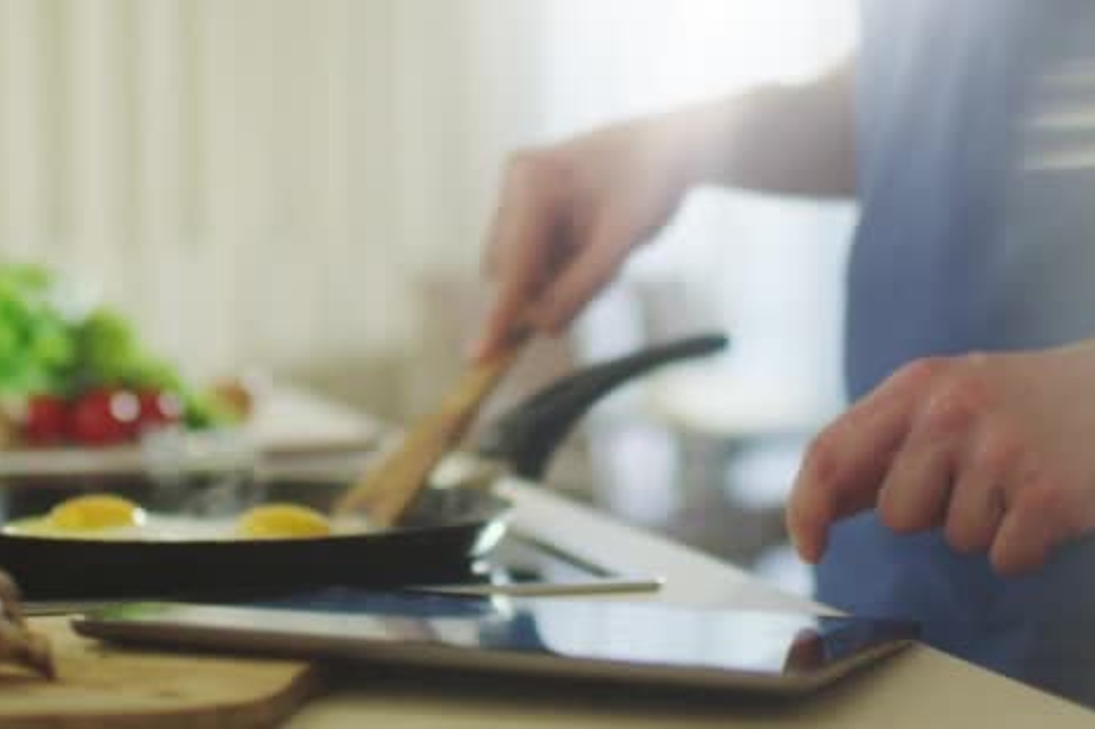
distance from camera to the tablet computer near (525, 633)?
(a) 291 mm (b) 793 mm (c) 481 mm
b
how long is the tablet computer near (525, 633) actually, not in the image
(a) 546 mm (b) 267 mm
b
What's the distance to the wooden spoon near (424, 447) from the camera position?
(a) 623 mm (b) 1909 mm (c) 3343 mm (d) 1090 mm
d
